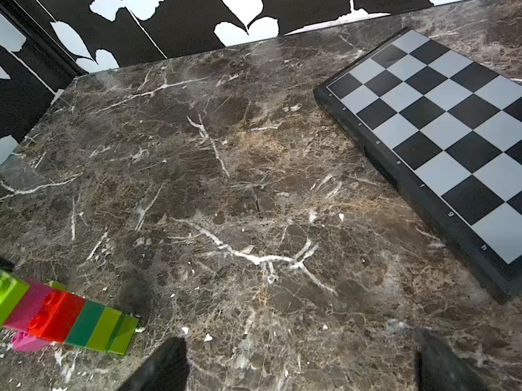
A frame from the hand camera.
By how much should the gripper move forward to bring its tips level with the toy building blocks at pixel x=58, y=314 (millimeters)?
99 mm.

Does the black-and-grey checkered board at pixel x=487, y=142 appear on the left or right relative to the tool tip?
Right.

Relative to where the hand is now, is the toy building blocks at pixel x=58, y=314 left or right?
Left.

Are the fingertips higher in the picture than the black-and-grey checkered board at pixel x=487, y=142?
No.

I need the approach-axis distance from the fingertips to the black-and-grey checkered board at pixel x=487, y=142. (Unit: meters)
0.186 m.

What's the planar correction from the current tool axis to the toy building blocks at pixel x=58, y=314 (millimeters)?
Left 187 mm; down 105 mm.

